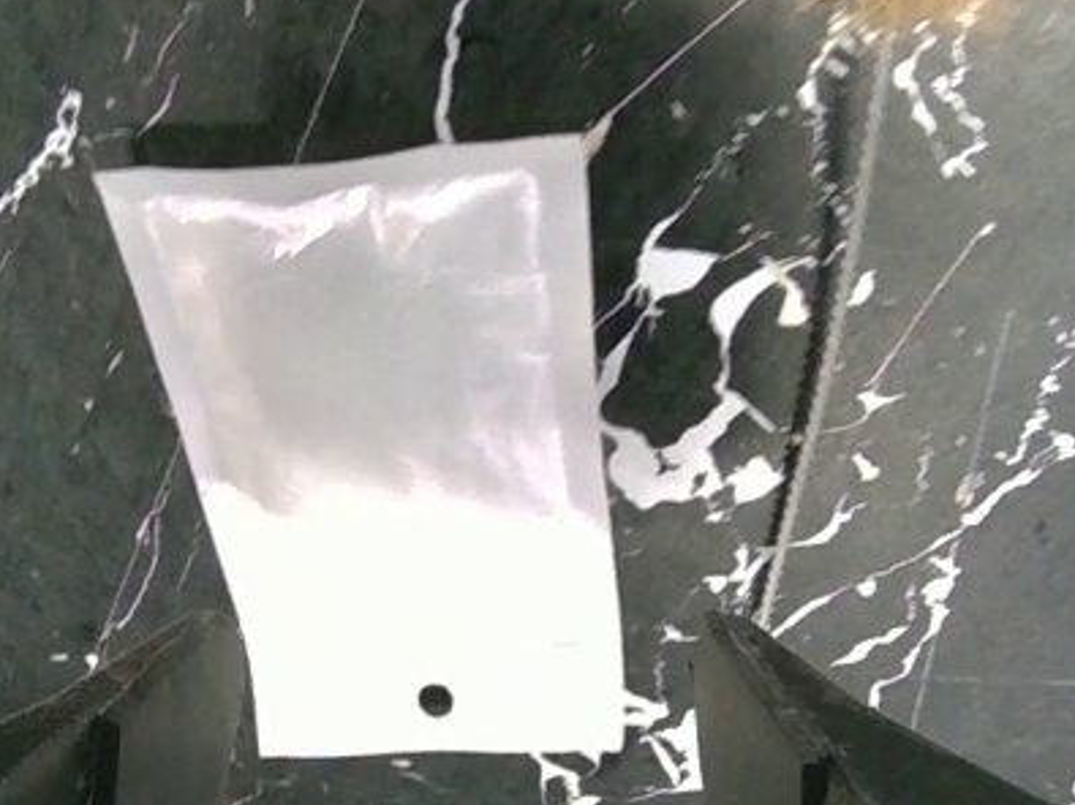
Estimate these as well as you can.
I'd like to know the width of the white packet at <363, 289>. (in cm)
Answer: 5.9 centimeters
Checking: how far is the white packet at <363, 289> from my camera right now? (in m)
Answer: 0.154 meters
